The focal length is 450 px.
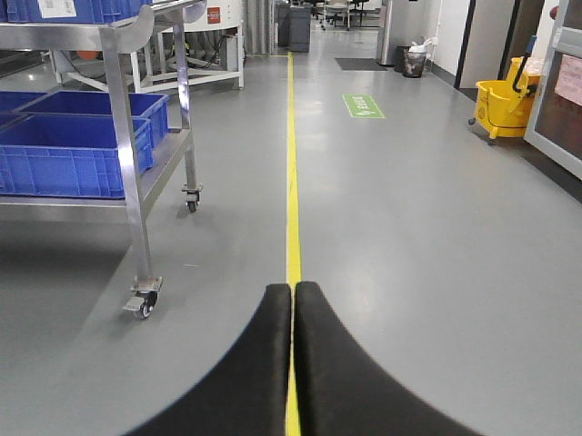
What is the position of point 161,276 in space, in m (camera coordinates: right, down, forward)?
(-0.476, 0.268, 1.670)

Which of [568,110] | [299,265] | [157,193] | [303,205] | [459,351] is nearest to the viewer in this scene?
[459,351]

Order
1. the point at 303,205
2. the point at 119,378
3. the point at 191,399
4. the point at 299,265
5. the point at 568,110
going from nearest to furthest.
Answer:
the point at 191,399 < the point at 119,378 < the point at 299,265 < the point at 303,205 < the point at 568,110

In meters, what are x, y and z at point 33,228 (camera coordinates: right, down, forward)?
(-1.102, 0.104, 1.951)

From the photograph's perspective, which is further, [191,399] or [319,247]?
[319,247]

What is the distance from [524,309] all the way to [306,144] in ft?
5.749

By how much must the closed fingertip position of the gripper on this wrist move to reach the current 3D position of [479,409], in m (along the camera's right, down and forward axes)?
(0.500, 0.514, 1.085)

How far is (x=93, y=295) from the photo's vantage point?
5.133 ft

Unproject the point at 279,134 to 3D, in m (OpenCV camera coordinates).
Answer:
(-0.076, -0.487, 3.160)

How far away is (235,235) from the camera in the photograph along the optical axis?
1.948m

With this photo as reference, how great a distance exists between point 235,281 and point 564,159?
76.82 inches

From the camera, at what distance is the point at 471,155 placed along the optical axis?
288.6 cm

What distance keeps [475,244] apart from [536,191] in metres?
0.769

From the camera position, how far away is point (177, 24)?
5.794ft

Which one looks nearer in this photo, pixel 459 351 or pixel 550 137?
pixel 459 351

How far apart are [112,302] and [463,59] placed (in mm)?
4112

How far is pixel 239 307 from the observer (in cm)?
152.8

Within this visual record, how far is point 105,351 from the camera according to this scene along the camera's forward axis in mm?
1341

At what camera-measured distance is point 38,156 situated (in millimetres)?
1339

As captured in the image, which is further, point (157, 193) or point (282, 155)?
point (282, 155)

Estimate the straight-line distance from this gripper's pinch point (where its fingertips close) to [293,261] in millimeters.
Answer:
1678

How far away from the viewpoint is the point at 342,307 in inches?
60.92

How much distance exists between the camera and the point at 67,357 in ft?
4.315

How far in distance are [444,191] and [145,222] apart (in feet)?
5.343

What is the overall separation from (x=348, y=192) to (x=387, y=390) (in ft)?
7.600

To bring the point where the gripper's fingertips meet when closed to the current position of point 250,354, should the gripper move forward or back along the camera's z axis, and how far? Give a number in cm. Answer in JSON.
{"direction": "back", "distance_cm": 3.9}

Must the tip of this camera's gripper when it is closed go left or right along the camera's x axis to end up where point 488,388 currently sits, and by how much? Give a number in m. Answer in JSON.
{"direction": "right", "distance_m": 0.553}
